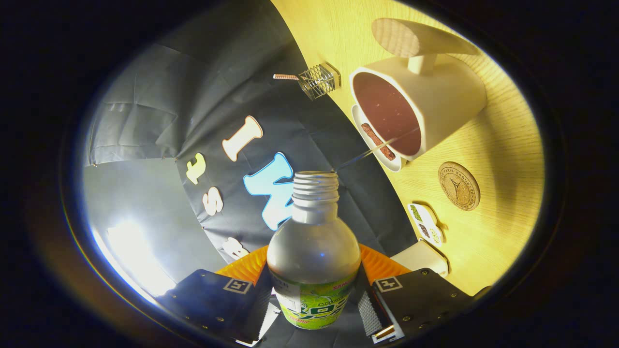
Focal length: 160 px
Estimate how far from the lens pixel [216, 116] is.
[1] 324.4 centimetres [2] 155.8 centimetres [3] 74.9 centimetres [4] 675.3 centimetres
3
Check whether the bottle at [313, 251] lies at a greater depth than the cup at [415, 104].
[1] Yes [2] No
1
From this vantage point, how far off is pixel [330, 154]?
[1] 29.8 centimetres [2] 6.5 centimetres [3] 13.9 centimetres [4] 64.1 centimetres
4
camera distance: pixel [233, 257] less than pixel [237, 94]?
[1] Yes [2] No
2
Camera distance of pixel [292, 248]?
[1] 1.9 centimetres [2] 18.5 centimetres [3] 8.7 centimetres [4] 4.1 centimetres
3
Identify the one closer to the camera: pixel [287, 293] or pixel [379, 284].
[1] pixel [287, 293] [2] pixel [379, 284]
2
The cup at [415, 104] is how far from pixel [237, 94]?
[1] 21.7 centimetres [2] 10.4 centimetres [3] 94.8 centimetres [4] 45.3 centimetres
3
